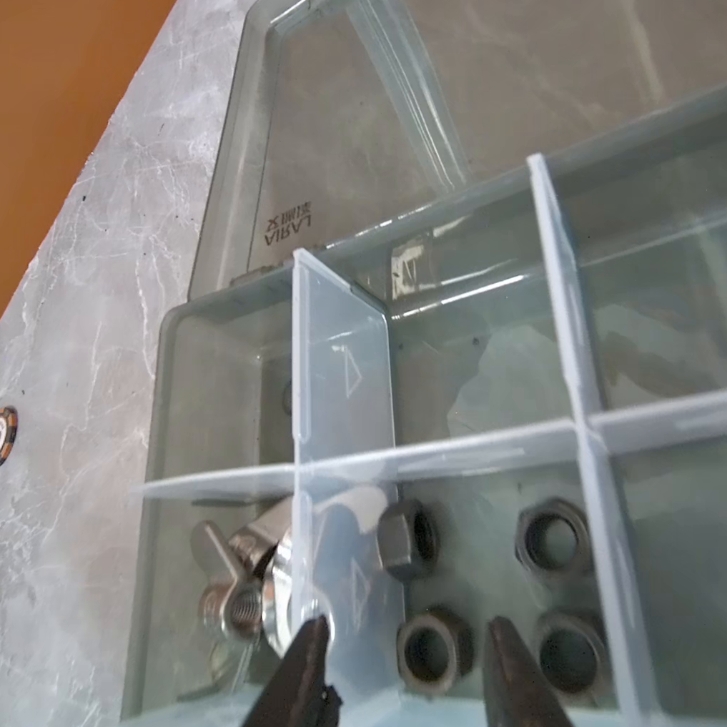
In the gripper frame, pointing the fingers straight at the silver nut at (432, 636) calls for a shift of 0.010 metres to the right and 0.051 metres down.
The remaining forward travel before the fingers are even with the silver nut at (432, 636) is 0.038 metres.
